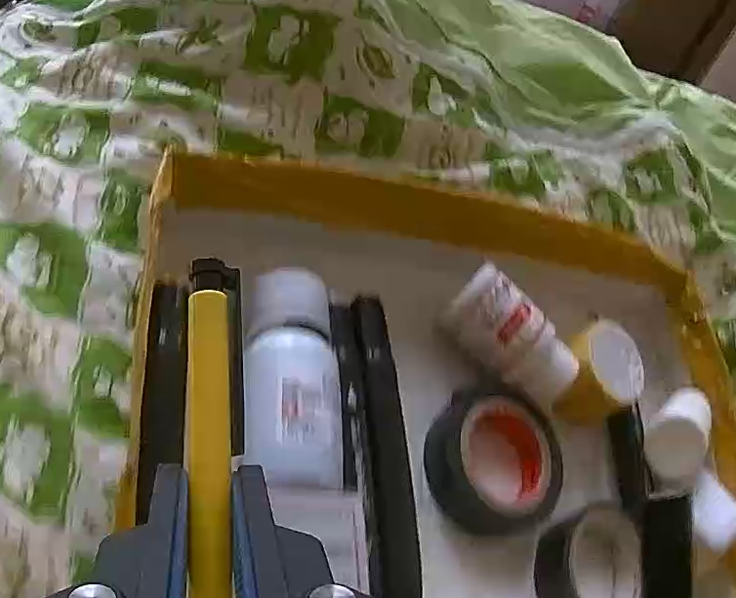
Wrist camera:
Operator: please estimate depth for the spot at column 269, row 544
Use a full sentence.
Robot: The estimated depth of the spot at column 269, row 544 from the camera is 0.091m.
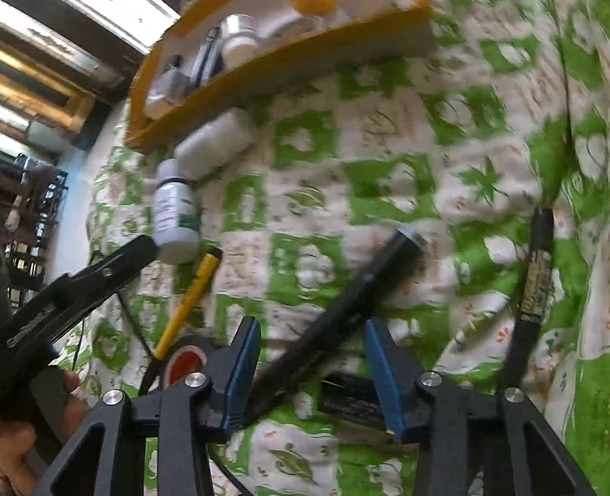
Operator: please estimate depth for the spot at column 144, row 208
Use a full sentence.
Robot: The estimated depth of the spot at column 144, row 208 from the camera is 0.230m.
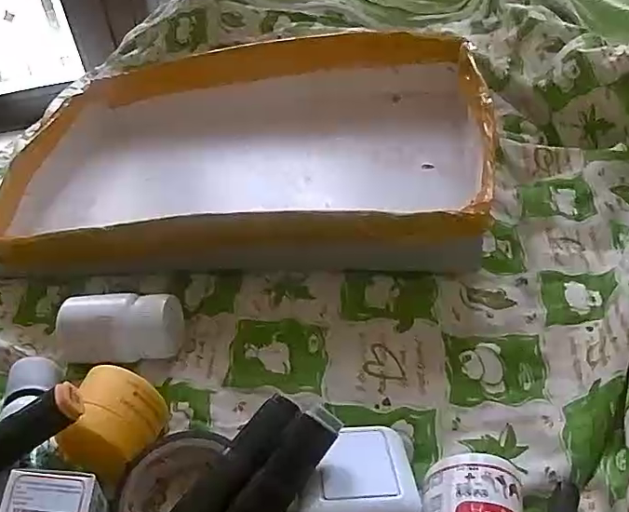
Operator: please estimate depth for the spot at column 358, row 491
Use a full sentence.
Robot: The estimated depth of the spot at column 358, row 491 from the camera is 0.168m.
